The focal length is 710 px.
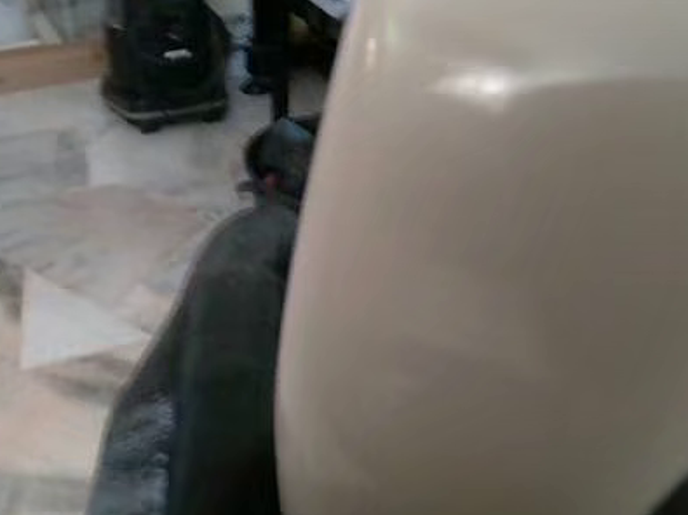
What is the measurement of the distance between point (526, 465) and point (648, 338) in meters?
0.018

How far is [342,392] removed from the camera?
0.076 metres

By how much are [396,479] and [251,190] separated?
97.1cm

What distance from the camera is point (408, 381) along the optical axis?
2.84 inches

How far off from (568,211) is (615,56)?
0.043 ft

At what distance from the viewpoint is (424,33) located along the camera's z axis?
0.216ft

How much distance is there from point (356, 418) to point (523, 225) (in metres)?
0.028

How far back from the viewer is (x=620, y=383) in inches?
2.69

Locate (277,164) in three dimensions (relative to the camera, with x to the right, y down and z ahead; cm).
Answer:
(-10.0, -14.0, 105.8)

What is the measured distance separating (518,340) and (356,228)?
18 millimetres

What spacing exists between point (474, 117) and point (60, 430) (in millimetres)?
1023

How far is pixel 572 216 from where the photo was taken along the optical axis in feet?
0.204

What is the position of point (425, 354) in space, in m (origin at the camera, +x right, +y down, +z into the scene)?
(0.008, 0.009, 0.070)

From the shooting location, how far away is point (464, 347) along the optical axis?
0.226 ft

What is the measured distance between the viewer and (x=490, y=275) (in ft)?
0.215

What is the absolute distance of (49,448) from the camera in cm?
94.0

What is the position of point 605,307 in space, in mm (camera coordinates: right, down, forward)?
(23, 4, 65)

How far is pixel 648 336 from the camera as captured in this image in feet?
0.216
